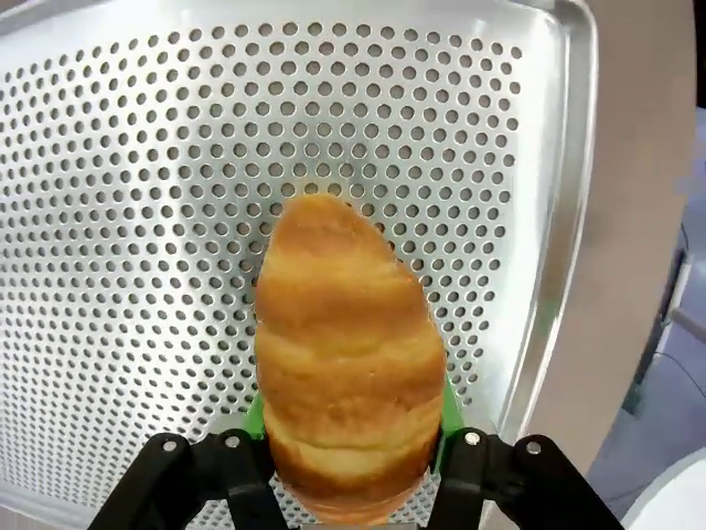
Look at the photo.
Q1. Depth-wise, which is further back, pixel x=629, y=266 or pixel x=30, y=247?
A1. Pixel x=629, y=266.

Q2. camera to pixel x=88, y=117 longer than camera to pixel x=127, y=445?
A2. No.

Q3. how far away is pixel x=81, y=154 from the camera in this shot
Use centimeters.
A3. 12.1 cm.

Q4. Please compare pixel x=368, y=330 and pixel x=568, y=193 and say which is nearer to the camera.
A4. Pixel x=368, y=330.

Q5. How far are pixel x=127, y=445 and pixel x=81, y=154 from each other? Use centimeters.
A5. 14.6 cm.

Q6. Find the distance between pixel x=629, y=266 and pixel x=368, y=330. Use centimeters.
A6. 14.8 cm.

